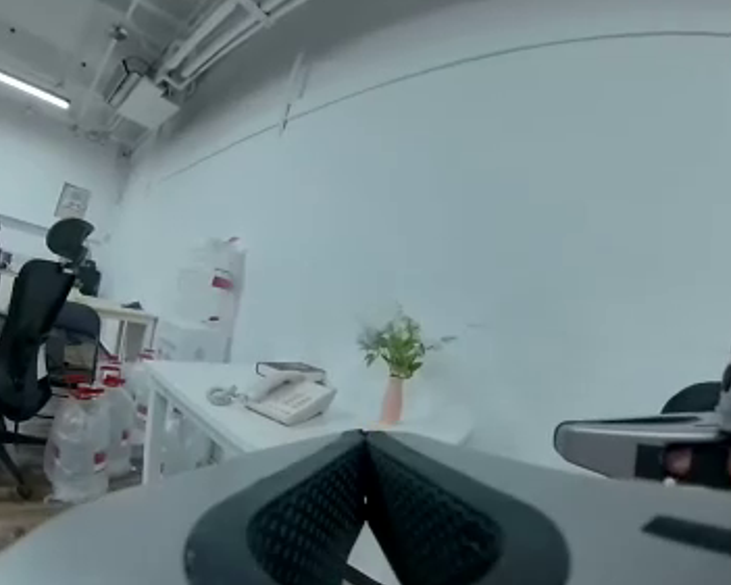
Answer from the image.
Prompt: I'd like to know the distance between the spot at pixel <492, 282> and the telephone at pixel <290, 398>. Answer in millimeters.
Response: 673 millimeters

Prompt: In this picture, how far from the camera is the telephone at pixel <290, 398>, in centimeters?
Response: 76.9 centimeters

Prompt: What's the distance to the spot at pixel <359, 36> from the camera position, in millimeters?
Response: 1523 millimeters

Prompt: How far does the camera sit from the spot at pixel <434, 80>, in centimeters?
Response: 116.5 centimeters

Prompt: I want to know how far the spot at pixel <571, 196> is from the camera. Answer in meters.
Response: 0.813 meters

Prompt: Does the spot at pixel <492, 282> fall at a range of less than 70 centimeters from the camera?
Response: nope

